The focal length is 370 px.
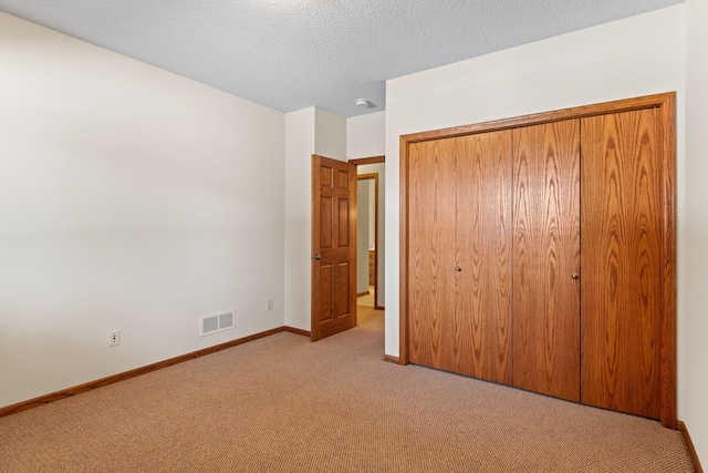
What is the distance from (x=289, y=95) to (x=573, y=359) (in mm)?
3387

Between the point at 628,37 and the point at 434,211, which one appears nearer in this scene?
the point at 628,37

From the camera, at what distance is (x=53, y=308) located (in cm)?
257

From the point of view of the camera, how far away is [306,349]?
3744mm

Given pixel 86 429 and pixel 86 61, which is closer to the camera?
pixel 86 429

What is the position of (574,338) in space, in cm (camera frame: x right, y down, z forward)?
(151, 70, 255)

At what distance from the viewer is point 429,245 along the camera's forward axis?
125 inches

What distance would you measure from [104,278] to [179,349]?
3.06ft

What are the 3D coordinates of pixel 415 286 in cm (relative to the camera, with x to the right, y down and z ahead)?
(54, 43, 325)

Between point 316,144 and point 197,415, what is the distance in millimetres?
2906

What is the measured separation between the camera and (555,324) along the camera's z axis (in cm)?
263

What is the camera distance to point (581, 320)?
2.53 meters

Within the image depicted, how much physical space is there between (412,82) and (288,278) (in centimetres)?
253

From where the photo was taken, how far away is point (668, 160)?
2.21 metres

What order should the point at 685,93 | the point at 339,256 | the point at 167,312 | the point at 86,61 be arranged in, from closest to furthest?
the point at 685,93
the point at 86,61
the point at 167,312
the point at 339,256

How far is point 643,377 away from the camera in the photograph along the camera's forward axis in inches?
92.0

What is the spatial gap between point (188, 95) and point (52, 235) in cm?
163

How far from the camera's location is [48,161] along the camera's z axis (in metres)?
2.54

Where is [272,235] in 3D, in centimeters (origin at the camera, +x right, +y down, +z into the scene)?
(-93, -1, 428)

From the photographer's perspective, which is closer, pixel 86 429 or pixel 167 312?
pixel 86 429

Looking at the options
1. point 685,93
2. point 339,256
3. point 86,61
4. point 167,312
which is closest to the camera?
point 685,93

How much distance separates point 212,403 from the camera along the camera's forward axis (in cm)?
254

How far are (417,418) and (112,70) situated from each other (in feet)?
11.0
